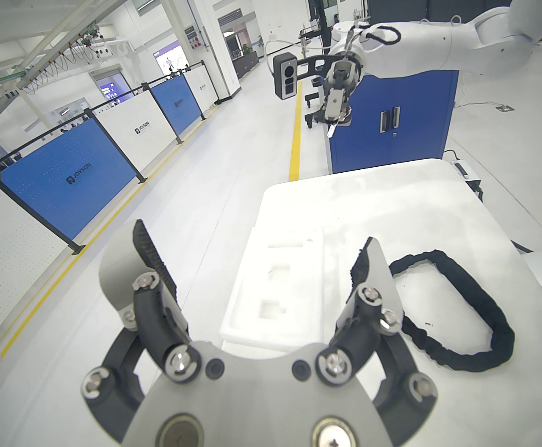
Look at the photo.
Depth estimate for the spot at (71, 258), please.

89.2 in from the camera.

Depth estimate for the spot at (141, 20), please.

190.5 in from the camera.

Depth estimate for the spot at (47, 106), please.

166.8 in from the camera.

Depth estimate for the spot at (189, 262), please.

61.7 in from the camera.

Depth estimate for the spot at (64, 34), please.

166.2 in from the camera.

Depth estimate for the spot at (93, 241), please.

93.5 in from the camera.

